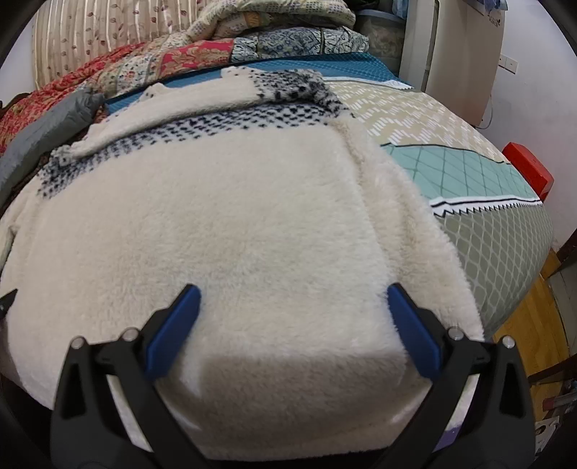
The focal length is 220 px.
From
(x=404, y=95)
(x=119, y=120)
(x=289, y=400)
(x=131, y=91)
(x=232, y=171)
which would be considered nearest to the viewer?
(x=289, y=400)

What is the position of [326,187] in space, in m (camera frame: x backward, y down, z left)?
(-0.140, -0.027, -0.022)

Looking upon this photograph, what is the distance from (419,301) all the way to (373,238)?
0.137 feet

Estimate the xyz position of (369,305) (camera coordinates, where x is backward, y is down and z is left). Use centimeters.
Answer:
(-9.3, 3.5, -3.6)

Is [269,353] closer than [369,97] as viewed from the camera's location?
Yes

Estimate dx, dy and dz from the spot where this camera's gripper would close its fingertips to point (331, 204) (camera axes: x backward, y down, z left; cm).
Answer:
(-0.1, -5.2, -2.3)

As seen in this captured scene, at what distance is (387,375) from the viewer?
0.07 metres

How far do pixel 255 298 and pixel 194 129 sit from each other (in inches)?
7.71

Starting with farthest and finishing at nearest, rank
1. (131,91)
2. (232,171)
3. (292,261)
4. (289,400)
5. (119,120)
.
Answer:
(131,91) > (119,120) > (232,171) > (292,261) > (289,400)

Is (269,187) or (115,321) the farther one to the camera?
(269,187)

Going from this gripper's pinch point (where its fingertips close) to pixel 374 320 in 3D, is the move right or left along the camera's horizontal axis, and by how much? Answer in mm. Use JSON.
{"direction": "right", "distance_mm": 36}

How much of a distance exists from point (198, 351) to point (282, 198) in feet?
0.32

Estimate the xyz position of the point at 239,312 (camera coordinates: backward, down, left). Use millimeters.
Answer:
(-93, 37, 23)

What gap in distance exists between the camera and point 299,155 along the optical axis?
0.17 m

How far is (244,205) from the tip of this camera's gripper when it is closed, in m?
0.06

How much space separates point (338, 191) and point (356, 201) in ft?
0.04

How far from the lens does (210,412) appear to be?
0.07 m

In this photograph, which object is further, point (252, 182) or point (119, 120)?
point (119, 120)

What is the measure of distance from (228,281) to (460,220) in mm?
161

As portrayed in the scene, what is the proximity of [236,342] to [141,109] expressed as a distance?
34.9 centimetres

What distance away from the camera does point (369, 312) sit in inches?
3.59

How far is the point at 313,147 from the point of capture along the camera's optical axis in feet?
0.56

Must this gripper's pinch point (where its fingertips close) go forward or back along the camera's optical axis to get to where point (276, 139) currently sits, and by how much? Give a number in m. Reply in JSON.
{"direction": "forward", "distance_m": 0.051}

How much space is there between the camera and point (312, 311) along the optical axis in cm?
9.2

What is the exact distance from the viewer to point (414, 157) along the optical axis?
0.18m

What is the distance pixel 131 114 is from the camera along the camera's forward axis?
0.24 metres

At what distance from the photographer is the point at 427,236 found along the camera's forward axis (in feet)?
0.36
